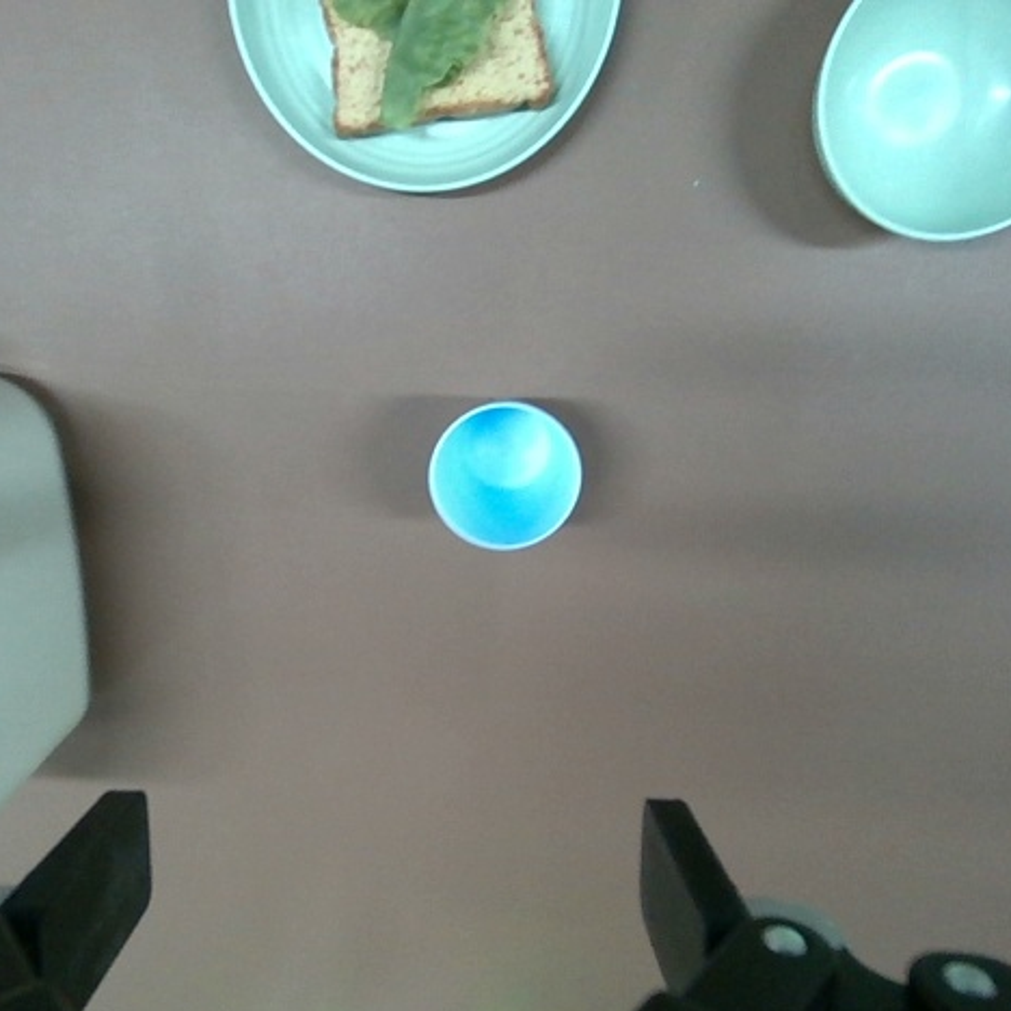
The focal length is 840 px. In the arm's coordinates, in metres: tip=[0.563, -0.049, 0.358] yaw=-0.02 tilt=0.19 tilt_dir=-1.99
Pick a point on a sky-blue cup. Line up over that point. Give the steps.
Sky-blue cup: pixel (508, 463)
Going straight down, the gripper lands at: (475, 478)
Error right in the image ~ 0.020 m
Error up in the image ~ 0.008 m
Image right, in the arm's axes = (cos(yaw), sin(yaw)) = (cos(-0.02), sin(-0.02)) = (1.000, -0.020)
Image up, in the arm's axes = (-sin(yaw), cos(yaw)) = (0.020, 1.000)
Move = error right * image right + error up * image up = 0.020 * (1.000, -0.020) + 0.008 * (0.020, 1.000) = (0.020, 0.008) m
Target = tip + move = (0.563, -0.049) + (0.020, 0.008) = (0.583, -0.041) m
Distance to move = sqrt(0.020**2 + 0.008**2) = 0.022 m
Already lined up (within 0.02 m)? 0.022 >= 0.02, so no
